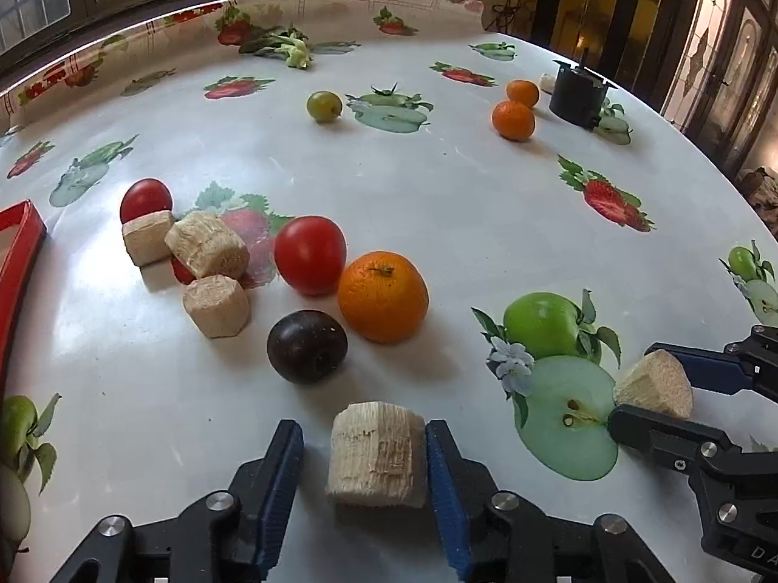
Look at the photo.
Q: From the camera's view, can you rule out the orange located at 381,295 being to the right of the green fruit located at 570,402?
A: Yes
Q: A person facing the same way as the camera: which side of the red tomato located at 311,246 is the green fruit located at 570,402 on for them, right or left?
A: Right
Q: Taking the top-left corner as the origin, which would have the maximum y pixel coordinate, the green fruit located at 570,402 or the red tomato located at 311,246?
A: The green fruit
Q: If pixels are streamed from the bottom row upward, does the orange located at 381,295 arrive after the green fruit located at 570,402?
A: Yes
